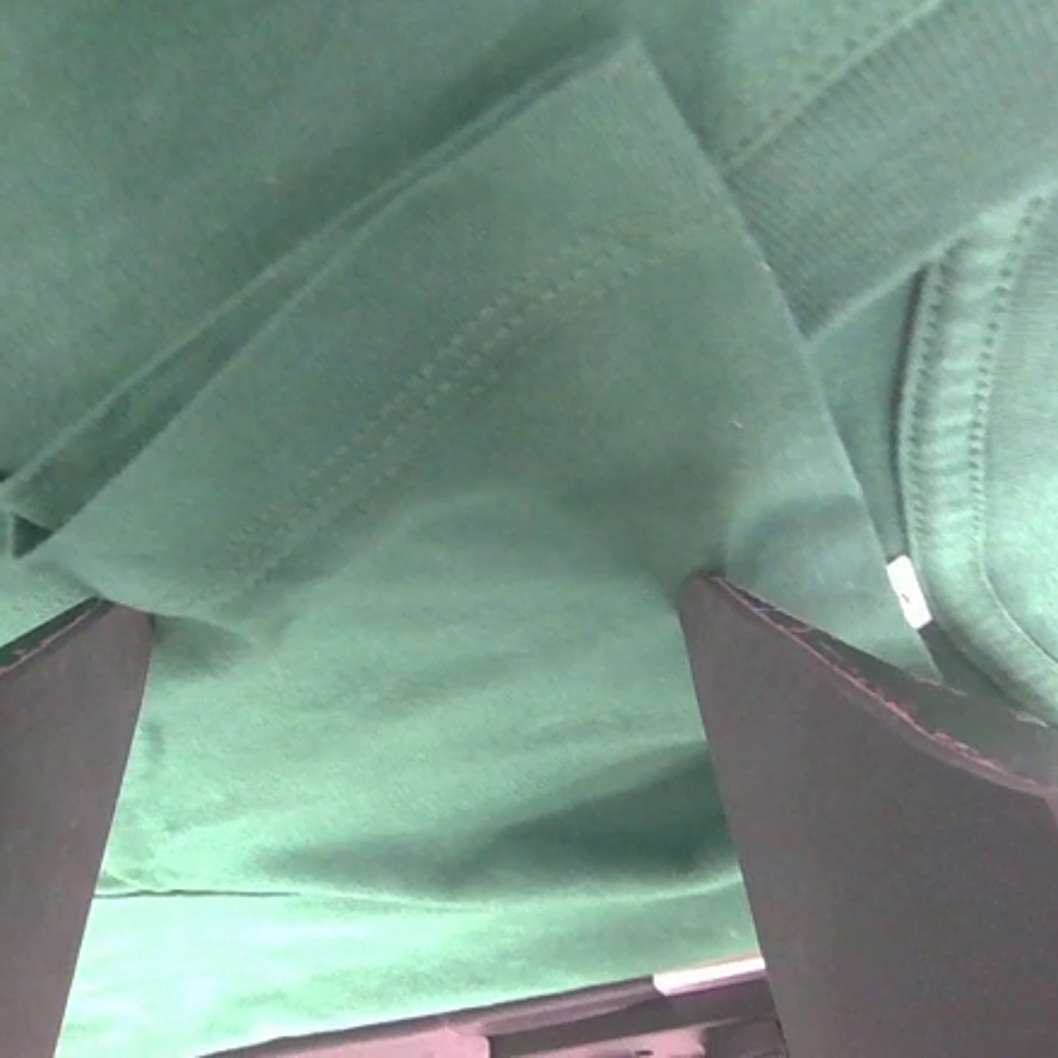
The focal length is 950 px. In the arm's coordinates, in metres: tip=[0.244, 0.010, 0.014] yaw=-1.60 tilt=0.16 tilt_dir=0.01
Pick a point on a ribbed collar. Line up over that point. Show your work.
Ribbed collar: at (999, 361)
Where the gripper would land: (420, 602)
Error right in the image ≈ 0.086 m
Error up in the image ≈ 0.036 m
Image right, in the arm's axes = (cos(yaw), sin(yaw)) = (cos(-1.60), sin(-1.60)) = (-0.029, -1.000)
Image up, in the arm's axes = (-sin(yaw), cos(yaw)) = (1.000, -0.029)
Move = error right × image right + error up × image up = 0.086 × (-0.029, -1.000) + 0.036 × (1.000, -0.029) = (0.034, -0.087) m
New position = tip + move = (0.244, 0.010) + (0.034, -0.087) = (0.278, -0.077) m
Distance to move = √(0.034² + (-0.087)²) = 0.093 m
Lined up before moving (within 0.02 m)? 0.093 ≥ 0.02, so no
